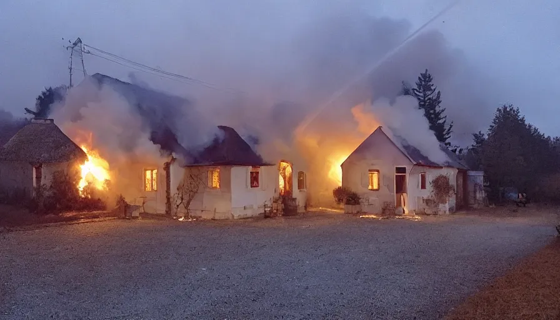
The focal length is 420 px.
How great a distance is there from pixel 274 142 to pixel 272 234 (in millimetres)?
9300

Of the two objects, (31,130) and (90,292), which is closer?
(90,292)

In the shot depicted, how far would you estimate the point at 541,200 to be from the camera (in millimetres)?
29250

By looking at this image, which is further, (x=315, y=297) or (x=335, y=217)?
(x=335, y=217)

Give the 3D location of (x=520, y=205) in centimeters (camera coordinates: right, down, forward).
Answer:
(1547, 295, 2684)

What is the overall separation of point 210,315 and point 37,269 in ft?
17.4

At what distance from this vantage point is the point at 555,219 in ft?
62.6

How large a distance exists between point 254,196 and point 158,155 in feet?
16.9

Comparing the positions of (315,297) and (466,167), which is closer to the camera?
(315,297)

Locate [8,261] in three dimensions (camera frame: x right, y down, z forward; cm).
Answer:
(-656, 245, 1010)

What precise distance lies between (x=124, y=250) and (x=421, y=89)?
46.2 meters

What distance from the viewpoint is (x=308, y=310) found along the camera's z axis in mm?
6668

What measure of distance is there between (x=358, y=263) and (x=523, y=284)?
3.74 metres

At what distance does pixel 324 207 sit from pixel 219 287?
65.2 ft

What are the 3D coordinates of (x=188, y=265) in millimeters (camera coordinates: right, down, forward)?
(-2127, 2461, 9711)

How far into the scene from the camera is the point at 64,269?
930 cm

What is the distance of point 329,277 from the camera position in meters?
8.77

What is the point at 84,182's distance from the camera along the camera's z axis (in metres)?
22.5

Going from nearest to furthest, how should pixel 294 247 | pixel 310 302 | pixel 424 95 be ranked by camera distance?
pixel 310 302 < pixel 294 247 < pixel 424 95

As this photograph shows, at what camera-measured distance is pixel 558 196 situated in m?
28.4

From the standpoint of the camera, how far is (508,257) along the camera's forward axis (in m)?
10.6

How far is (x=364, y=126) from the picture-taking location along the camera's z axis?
2764 cm

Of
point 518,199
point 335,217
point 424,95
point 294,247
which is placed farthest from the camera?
point 424,95
